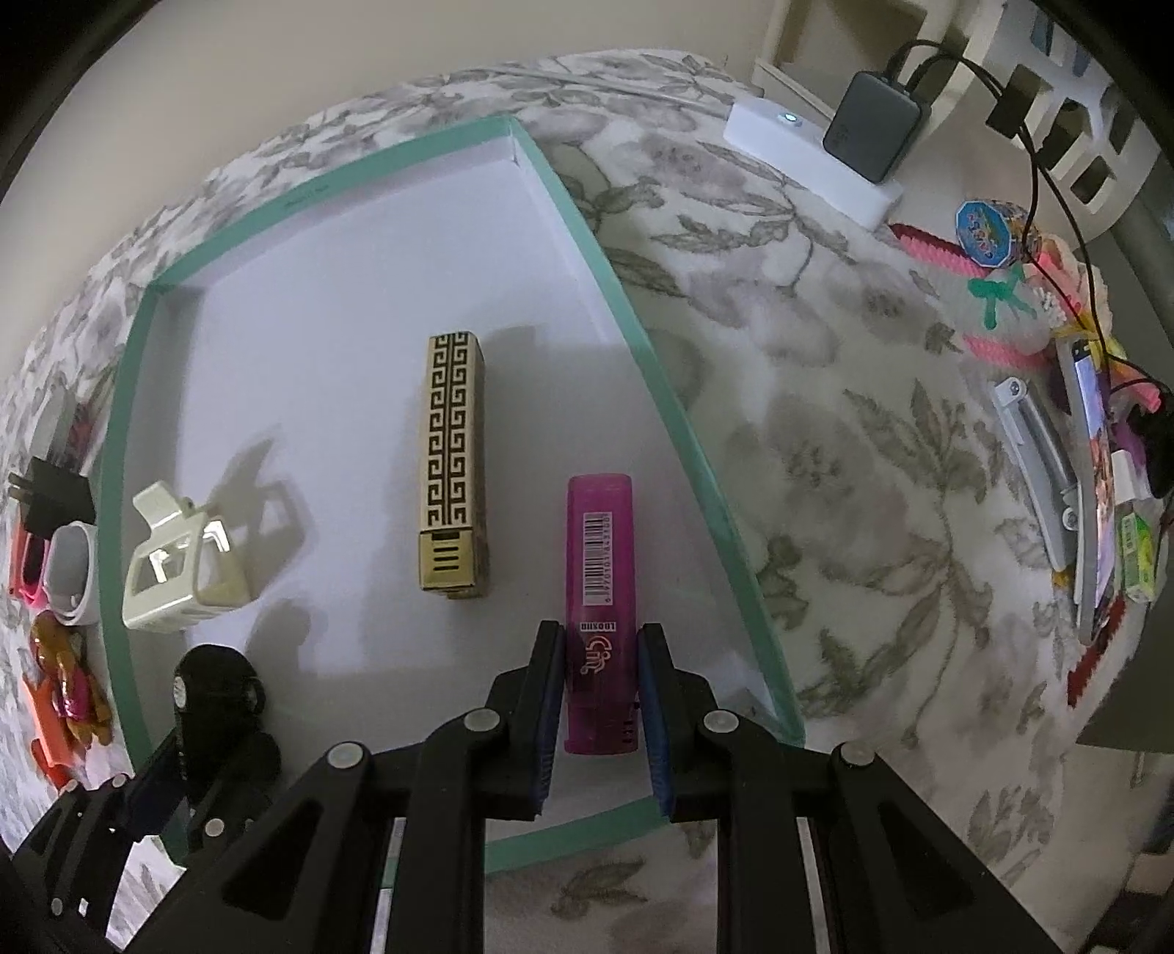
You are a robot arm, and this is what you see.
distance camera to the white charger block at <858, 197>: 178mm.
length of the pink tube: 78mm.
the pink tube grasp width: 18mm.
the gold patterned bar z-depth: 114mm.
